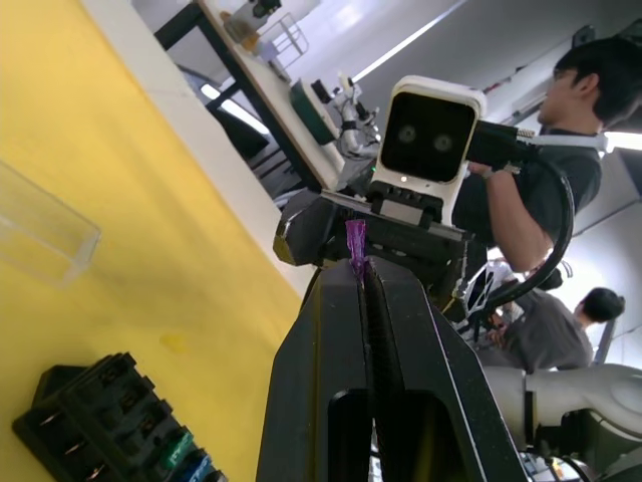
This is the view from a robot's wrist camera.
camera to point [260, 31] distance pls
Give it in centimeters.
Around 139.1 centimeters.
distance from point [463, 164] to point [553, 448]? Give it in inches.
My estimate is 10.0 inches.
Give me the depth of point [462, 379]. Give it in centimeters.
Roughly 6.1 centimeters from the viewpoint.
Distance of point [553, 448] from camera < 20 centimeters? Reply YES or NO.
NO
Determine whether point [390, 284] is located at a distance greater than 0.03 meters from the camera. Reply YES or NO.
YES
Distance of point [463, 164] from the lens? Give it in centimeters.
It's roughly 19.8 centimeters from the lens.
